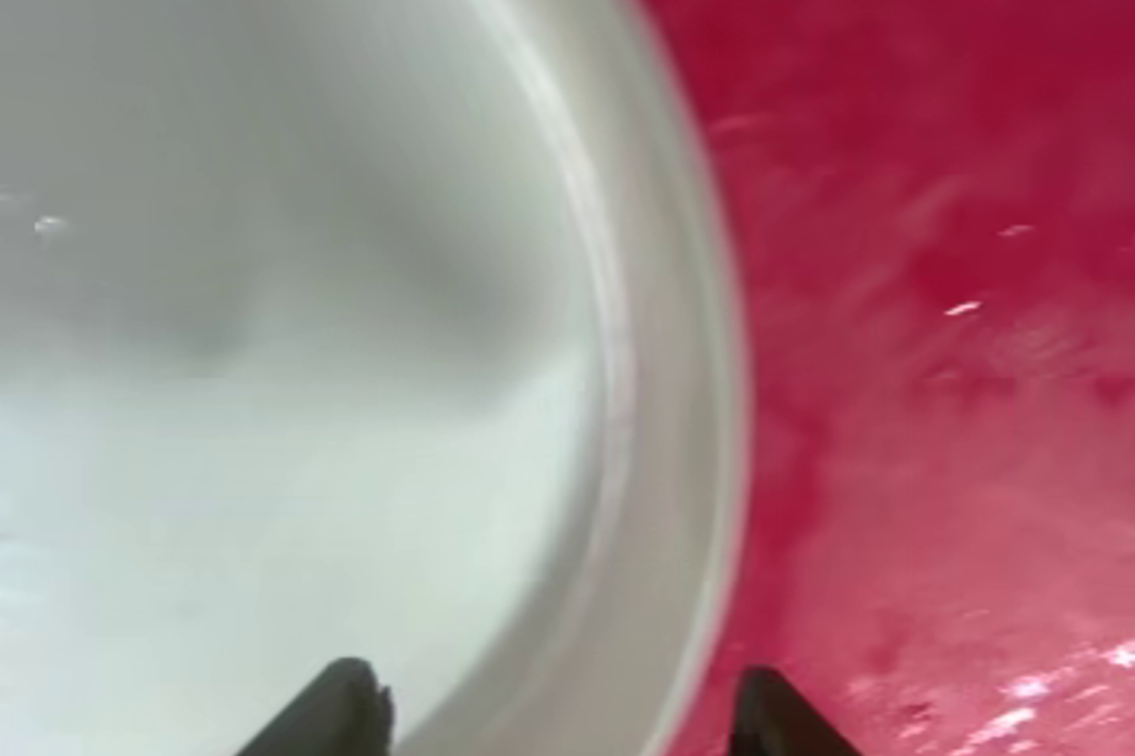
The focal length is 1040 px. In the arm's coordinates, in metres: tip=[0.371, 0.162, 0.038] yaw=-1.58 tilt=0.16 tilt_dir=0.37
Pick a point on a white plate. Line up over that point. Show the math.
White plate: at (144, 357)
Spot straight below the gripper: (565, 521)
Offset right in the picture: about -0.054 m
Offset up in the picture: about 0.021 m
Picture right, in the arm's axes = (cos(yaw), sin(yaw)) = (cos(-1.58), sin(-1.58)) = (-0.009, -1.000)
Picture up, in the arm's axes = (-sin(yaw), cos(yaw)) = (1.000, -0.009)
Move = offset right * picture right + offset up * picture up = -0.054 * (-0.009, -1.000) + 0.021 * (1.000, -0.009) = (0.021, 0.054) m
Goal = tip + move = (0.371, 0.162) + (0.021, 0.054) = (0.392, 0.216) m
Distance to move = sqrt(0.021^2 + 0.054^2) = 0.058 m
Lined up already (within 0.02 m)? 0.058 >= 0.02, so no
